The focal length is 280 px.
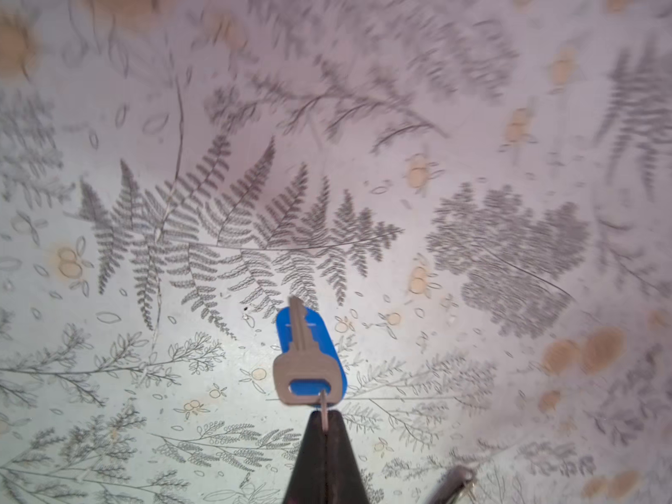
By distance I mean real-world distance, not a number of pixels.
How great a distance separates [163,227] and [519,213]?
0.661ft

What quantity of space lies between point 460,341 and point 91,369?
22.1cm

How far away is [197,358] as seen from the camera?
15.4 centimetres

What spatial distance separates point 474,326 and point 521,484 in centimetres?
17.9

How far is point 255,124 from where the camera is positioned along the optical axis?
133 millimetres

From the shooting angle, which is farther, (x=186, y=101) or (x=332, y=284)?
(x=332, y=284)

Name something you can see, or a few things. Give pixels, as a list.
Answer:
- blue-tag key (303, 364)

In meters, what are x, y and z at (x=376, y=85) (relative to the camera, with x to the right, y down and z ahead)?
(0.019, -0.075, 0.141)

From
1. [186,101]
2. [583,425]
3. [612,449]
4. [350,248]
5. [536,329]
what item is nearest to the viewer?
[186,101]

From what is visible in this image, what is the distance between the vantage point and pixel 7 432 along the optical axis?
0.140 metres

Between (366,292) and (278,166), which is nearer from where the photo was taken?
(278,166)

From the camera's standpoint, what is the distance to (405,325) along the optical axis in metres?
0.181

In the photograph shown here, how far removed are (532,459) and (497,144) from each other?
25.5 centimetres

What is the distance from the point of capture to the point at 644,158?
7.49 inches

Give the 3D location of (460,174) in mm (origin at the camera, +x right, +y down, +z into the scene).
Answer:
(70, -40, 164)

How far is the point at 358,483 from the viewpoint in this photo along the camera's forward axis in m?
0.063

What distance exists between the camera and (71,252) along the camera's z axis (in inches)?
5.03

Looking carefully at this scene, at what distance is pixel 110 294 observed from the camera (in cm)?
13.6
